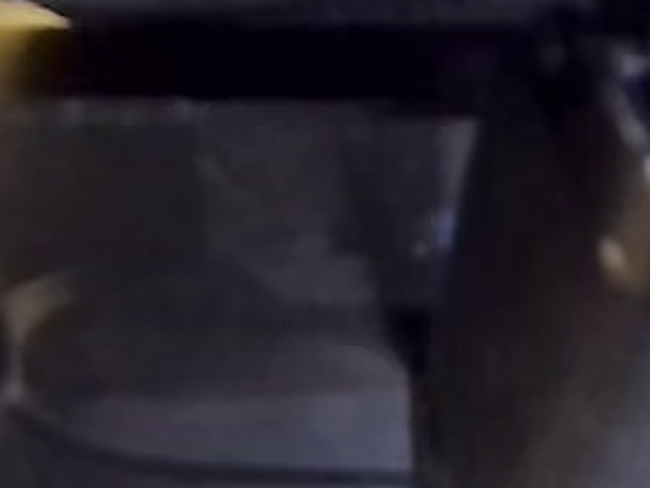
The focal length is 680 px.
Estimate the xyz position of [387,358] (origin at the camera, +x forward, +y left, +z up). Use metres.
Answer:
(0.122, -0.011, -0.020)

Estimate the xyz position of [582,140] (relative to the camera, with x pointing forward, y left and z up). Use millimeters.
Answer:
(48, -18, 7)

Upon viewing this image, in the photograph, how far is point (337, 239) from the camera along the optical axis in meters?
0.099

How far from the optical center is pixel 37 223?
0.101m

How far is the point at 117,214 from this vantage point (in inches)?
3.94

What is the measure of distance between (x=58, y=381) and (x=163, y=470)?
2.8cm

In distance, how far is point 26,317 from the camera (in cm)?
11.2

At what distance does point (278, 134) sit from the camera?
0.305 ft

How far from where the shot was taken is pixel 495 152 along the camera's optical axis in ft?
0.197

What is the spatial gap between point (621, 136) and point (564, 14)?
0.014 m

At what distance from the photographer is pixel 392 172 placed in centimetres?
9.3

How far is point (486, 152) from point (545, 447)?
0.026m

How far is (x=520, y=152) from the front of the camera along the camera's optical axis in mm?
56

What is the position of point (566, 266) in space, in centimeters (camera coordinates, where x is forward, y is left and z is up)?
(5.0, -1.8, -0.2)

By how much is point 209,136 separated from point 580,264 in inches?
2.35

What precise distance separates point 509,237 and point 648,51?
0.057 ft

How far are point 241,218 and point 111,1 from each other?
49 mm

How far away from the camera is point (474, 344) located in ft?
0.204
